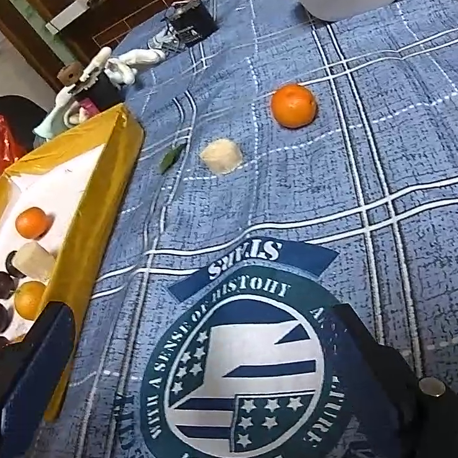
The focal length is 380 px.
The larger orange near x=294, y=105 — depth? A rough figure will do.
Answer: I'd estimate 262 mm.
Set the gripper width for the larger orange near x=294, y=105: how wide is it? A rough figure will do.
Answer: Approximately 34 mm.
